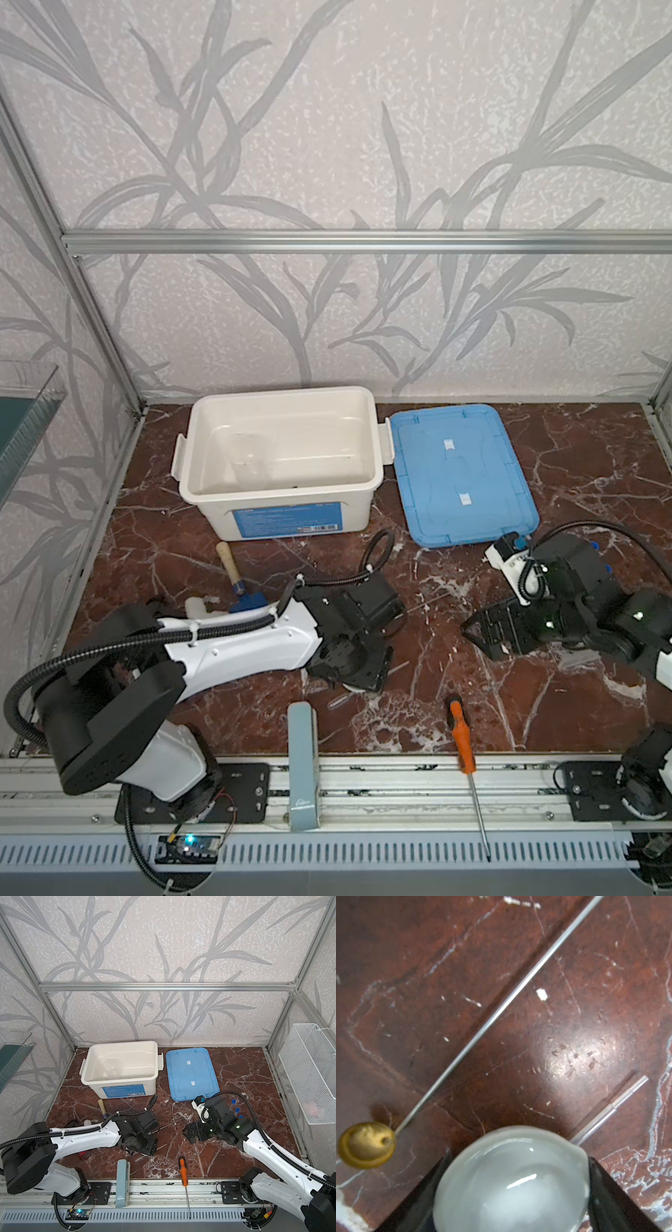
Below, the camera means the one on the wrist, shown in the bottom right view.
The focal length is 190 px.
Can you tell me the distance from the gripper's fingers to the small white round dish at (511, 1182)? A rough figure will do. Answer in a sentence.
The gap between the jaw tips and the small white round dish at (511, 1182) is about 2 cm.
